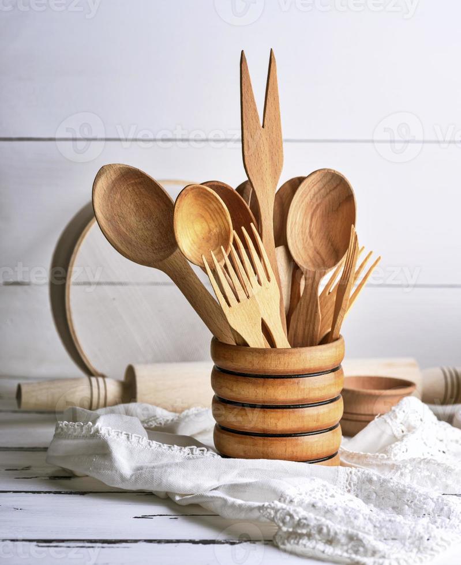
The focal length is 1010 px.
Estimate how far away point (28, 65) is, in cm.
101.1
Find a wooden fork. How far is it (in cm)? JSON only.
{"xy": [263, 155], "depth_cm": 75.8}
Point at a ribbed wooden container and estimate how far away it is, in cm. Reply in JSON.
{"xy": [278, 402], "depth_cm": 71.6}
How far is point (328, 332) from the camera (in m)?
0.765
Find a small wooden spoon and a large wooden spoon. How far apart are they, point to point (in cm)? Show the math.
Small wooden spoon: at (318, 243), depth: about 77.9 cm
Large wooden spoon: at (150, 235), depth: about 75.4 cm
Difference across the image: about 12.7 cm
Depth difference = 77.9 - 75.4 = 2.5 cm
Distance = sqrt(difference across the image^2 + depth difference^2) = sqrt(12.7^2 + 2.5^2) = 12.9 cm
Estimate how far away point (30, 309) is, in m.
1.048
